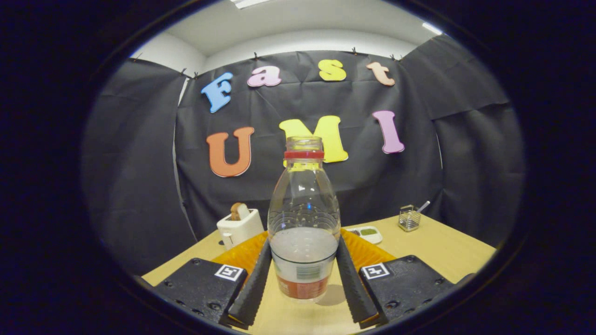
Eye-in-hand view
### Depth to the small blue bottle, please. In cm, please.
not in the image

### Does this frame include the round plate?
no

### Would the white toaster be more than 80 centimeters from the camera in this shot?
no

